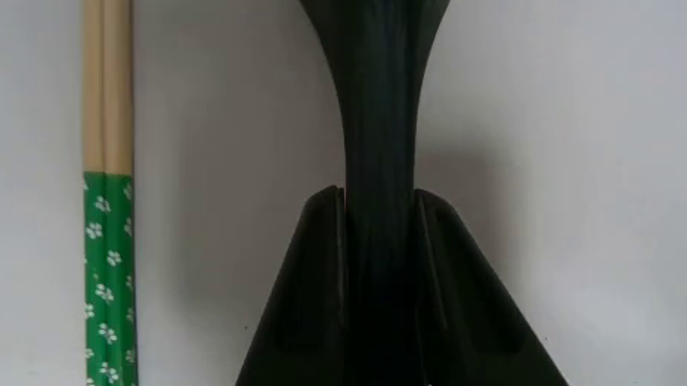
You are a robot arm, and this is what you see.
- lens-to-pixel (x=571, y=287) distance: 5.9 inches
- pixel (x=55, y=64) / pixel (x=48, y=244) distance: 2.2 inches
- depth reading for pixel (x=48, y=244): 5.8 inches
